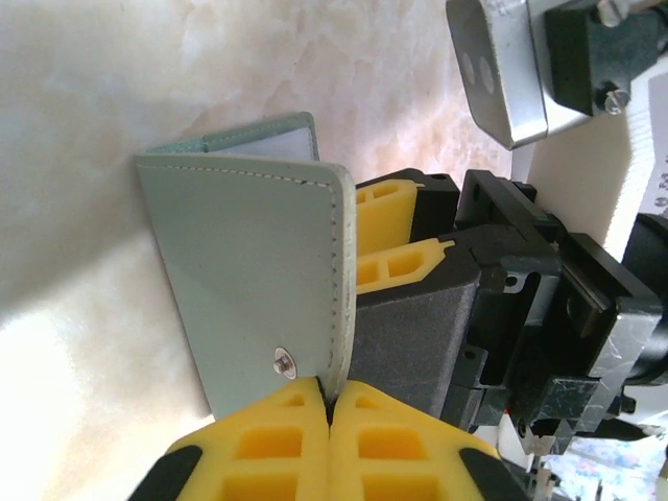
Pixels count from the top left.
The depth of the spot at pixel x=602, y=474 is three hundred ninety-six centimetres.
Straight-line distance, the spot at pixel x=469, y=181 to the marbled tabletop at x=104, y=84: twelve centimetres.
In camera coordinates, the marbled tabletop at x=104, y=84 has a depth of eleven centimetres.
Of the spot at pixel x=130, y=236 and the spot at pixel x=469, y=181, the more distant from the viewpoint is the spot at pixel x=469, y=181.
